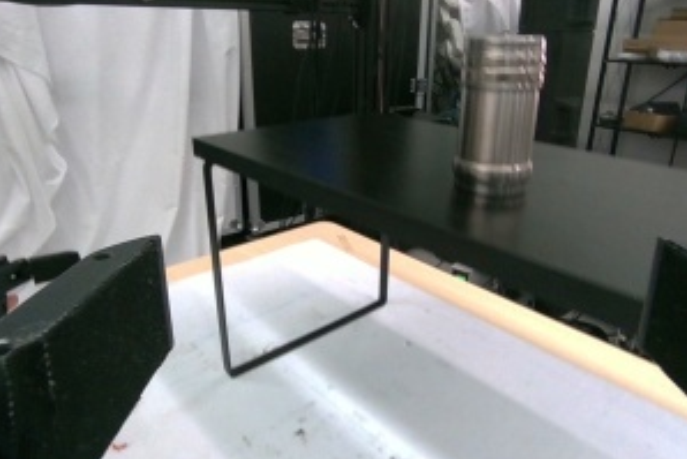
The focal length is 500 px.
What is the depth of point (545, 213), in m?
0.241
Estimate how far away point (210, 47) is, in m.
1.773
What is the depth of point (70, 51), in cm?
154.8
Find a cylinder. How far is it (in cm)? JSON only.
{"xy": [506, 56], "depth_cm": 23.9}
